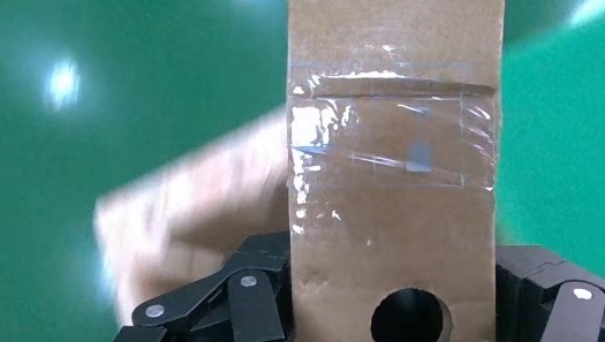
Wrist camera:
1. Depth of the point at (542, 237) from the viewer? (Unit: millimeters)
496 millimeters.
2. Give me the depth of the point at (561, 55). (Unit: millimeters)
527 millimeters.
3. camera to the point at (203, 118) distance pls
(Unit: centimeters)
64.4 centimeters.
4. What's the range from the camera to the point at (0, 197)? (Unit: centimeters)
71.1 centimeters.
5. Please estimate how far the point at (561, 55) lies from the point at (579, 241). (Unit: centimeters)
19.9 centimeters.
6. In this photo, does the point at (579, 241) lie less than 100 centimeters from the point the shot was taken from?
Yes.
